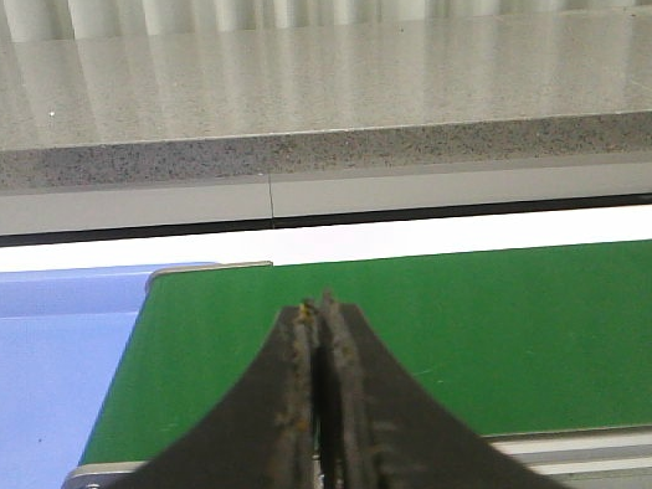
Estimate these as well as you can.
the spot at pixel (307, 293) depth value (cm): 35.8
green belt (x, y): (475, 319)
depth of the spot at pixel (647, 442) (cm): 25.9
